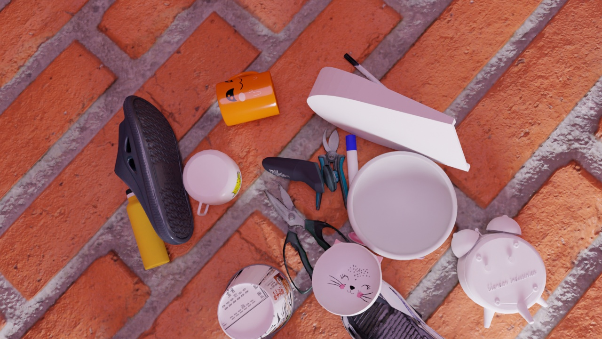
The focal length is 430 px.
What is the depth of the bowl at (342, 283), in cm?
70.1
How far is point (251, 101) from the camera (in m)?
0.74
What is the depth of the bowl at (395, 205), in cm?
72.6
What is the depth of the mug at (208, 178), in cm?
75.3
